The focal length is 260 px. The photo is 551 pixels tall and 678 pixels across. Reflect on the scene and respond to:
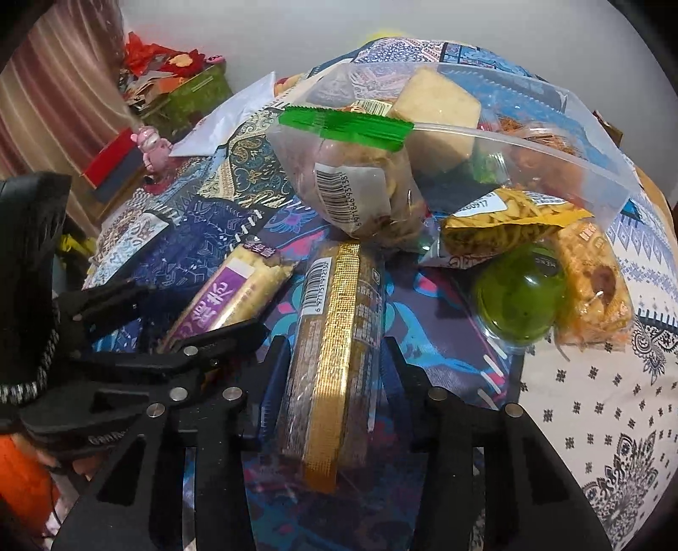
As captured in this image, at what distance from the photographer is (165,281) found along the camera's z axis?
7.86 inches

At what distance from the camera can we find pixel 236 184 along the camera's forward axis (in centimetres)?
27.6

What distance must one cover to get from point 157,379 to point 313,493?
0.084 meters

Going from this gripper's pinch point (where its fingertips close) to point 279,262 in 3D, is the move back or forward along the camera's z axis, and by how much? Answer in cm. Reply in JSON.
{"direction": "forward", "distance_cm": 2.5}

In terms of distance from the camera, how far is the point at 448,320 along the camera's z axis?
12.4 centimetres

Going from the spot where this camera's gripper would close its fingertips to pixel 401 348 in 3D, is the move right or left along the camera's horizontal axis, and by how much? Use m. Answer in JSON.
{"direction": "right", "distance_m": 0.033}

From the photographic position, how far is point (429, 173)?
14.4 cm

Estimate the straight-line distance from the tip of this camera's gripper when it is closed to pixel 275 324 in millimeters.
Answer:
39

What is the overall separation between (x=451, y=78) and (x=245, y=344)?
419 millimetres

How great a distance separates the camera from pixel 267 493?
0.091 m

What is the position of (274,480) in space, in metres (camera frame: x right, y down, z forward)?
(-0.026, 0.093, 0.094)

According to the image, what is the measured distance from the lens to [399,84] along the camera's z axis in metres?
0.299

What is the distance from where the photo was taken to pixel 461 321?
122 mm

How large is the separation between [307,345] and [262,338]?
0.164 feet

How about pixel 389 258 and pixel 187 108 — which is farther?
pixel 187 108

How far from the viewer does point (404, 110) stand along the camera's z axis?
122mm

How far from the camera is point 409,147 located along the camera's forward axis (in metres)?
0.132

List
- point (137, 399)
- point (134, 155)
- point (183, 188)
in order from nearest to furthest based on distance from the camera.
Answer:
point (137, 399) → point (183, 188) → point (134, 155)

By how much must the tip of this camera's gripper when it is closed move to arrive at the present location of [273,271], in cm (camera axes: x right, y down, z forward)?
(-3.5, -4.2, 1.9)

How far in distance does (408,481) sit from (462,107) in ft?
0.707

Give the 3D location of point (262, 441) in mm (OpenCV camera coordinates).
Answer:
(-19, 44, 61)

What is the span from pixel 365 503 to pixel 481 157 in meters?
0.180

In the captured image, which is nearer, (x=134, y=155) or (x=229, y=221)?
(x=229, y=221)

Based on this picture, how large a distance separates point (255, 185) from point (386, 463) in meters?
0.275

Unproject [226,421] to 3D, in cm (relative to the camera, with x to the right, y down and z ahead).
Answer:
(-2.9, 3.9, 6.1)

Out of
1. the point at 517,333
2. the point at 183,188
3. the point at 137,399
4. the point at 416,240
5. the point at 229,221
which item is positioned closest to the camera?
the point at 137,399
